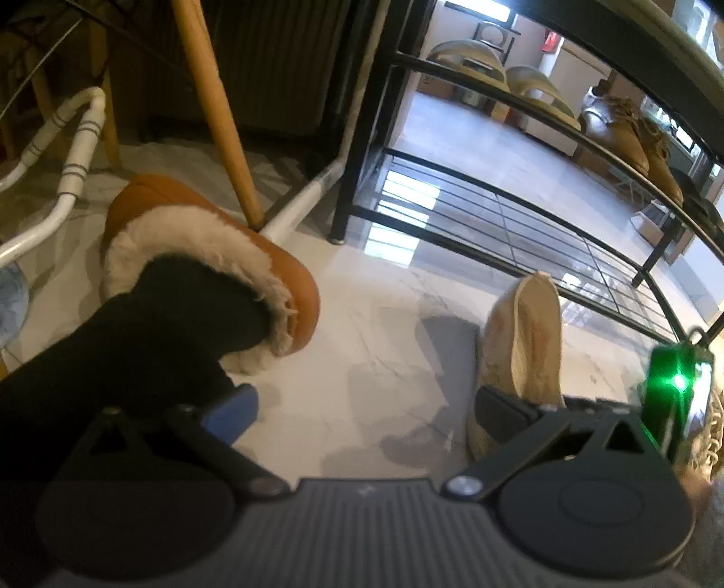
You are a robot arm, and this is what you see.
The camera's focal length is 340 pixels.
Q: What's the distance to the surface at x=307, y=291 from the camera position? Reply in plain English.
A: From the lens, the surface at x=307, y=291 is about 10.9 inches away.
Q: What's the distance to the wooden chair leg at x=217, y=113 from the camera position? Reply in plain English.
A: From the lens, the wooden chair leg at x=217, y=113 is about 11.4 inches away.
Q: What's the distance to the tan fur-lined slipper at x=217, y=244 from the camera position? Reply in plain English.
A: From the lens, the tan fur-lined slipper at x=217, y=244 is about 9.0 inches away.
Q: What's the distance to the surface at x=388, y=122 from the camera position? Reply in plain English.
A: From the lens, the surface at x=388, y=122 is about 23.5 inches away.
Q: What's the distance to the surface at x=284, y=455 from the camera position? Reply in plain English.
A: From the lens, the surface at x=284, y=455 is about 9.4 inches away.
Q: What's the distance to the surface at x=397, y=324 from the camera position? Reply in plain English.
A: From the lens, the surface at x=397, y=324 is about 14.7 inches away.
